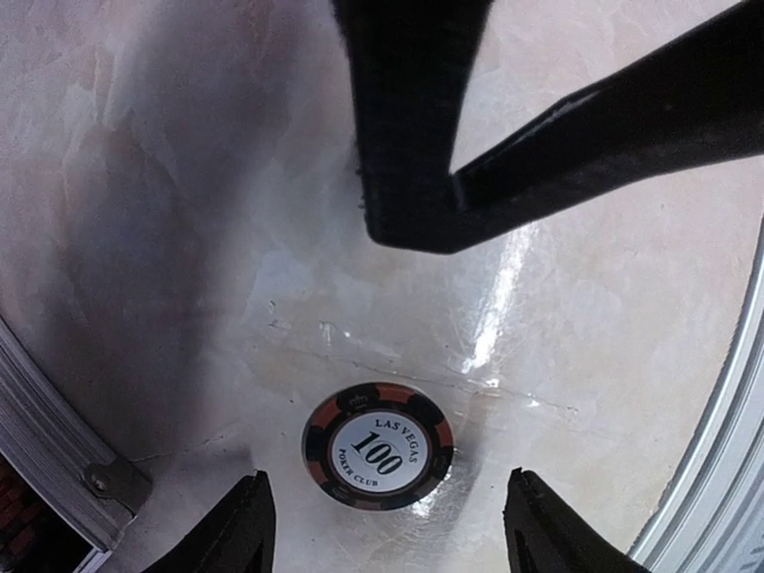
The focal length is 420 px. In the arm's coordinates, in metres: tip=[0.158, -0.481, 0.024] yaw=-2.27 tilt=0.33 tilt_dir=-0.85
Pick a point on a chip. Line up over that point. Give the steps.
Chip: pixel (377, 442)
Where the gripper would land: (385, 464)
Gap right in the picture ~ -0.002 m
Gap up in the picture ~ 0.007 m
Picture right, in the arm's axes = (cos(yaw), sin(yaw)) = (cos(-2.27), sin(-2.27)) = (-0.644, -0.765)
Picture up, in the arm's axes = (-sin(yaw), cos(yaw)) = (0.765, -0.644)
Move = gap right * picture right + gap up * picture up = -0.002 * (-0.644, -0.765) + 0.007 * (0.765, -0.644) = (0.007, -0.003) m
Target = tip + move = (0.158, -0.481) + (0.007, -0.003) = (0.165, -0.484) m
Length of the move = sqrt(0.007**2 + (-0.003)**2) = 0.008 m
Lined up before the move (within 0.02 m)? 0.008 < 0.02, so yes
